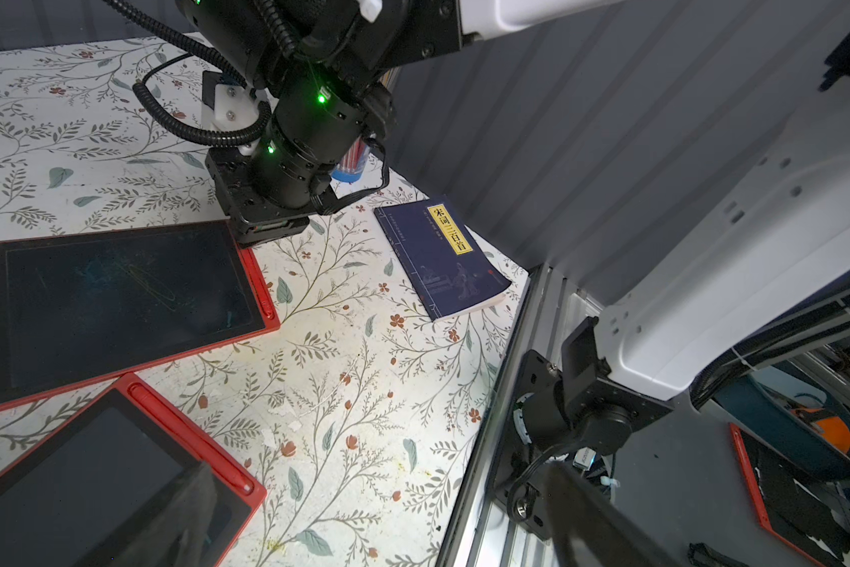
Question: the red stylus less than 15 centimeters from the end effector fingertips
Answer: no

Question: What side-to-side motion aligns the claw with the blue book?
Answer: 9.4 centimeters right

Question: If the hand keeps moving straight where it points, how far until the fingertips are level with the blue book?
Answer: 38.6 centimeters

